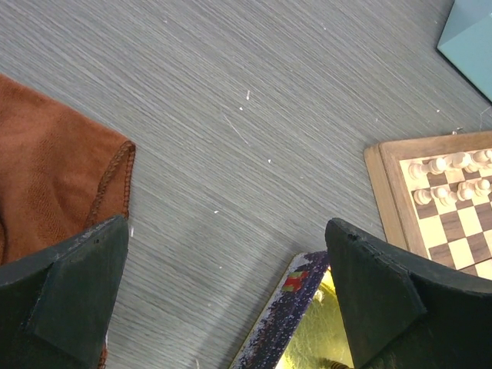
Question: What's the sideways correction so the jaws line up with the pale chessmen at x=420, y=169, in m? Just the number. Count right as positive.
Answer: 0.199

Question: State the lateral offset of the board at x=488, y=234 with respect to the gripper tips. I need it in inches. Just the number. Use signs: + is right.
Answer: 11.3

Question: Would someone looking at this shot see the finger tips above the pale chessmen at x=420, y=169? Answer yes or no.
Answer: No.

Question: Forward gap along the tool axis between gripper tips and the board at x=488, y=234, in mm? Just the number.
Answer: 111

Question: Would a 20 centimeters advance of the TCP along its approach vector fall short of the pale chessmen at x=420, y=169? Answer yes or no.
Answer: No.

